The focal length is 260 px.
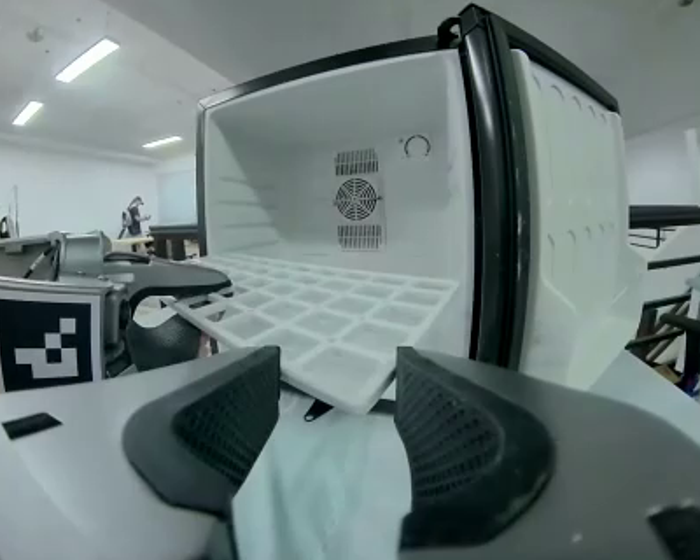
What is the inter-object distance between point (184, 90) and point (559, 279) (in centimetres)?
446.0

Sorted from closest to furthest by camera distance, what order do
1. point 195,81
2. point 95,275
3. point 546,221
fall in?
point 95,275 → point 546,221 → point 195,81

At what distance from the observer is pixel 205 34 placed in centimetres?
103.8

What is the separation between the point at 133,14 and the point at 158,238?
4.005 feet

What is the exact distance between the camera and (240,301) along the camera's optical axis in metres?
0.17

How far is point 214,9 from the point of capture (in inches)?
38.20

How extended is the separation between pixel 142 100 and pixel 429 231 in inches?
186.37

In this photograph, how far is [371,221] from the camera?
480 millimetres

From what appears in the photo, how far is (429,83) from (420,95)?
3.1 cm

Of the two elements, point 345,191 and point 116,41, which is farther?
point 116,41

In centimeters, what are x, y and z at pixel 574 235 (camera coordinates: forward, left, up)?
(24.8, -25.3, 3.7)

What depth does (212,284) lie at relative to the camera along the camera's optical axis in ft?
0.67

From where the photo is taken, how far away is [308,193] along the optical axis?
50.6cm

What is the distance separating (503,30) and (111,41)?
3190 mm

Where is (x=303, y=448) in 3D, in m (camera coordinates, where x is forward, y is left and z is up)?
(0.304, 0.052, -0.206)

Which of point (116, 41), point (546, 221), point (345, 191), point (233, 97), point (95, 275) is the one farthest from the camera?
point (116, 41)

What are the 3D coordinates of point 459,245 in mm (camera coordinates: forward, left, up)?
(276, -119, 34)

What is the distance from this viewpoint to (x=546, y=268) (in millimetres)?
219

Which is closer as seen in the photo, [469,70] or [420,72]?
[469,70]

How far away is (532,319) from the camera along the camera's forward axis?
226 mm

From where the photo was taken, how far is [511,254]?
212 mm

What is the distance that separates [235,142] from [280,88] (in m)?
0.15

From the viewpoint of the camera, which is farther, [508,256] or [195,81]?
[195,81]
